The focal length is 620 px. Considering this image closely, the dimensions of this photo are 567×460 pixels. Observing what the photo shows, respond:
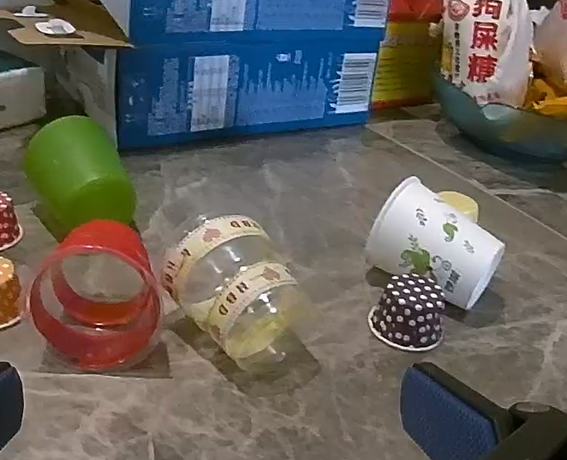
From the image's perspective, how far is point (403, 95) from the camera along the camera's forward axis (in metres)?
0.777

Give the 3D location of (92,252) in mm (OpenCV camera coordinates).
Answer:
(-94, 11, 298)

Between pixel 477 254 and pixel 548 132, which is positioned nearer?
pixel 477 254

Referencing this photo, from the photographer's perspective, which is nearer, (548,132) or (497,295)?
(497,295)

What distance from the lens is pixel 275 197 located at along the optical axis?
0.522 m

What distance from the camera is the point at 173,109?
1.872ft

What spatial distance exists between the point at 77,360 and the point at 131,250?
0.067 meters

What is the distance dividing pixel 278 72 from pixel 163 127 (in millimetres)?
131

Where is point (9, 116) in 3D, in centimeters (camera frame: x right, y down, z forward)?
(-27.6, -11.6, 58.2)

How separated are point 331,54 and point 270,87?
0.079 meters

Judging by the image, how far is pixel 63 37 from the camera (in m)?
0.514

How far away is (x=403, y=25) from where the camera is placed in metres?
0.725

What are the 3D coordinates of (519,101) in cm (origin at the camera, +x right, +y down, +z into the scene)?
(26.0, -13.8, 63.8)

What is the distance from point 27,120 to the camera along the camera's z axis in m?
0.599

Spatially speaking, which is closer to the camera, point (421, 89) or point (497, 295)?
point (497, 295)

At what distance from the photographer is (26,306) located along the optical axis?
354 millimetres

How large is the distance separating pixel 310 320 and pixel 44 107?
0.397 metres

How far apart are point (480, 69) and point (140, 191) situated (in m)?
0.369

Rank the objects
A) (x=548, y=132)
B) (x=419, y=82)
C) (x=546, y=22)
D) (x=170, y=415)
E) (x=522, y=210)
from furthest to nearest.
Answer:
(x=419, y=82)
(x=546, y=22)
(x=548, y=132)
(x=522, y=210)
(x=170, y=415)

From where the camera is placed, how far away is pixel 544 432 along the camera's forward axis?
9.1 cm

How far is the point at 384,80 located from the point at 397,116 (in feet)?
0.154

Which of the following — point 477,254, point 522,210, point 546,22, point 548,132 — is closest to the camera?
point 477,254

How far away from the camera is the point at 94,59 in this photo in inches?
21.96
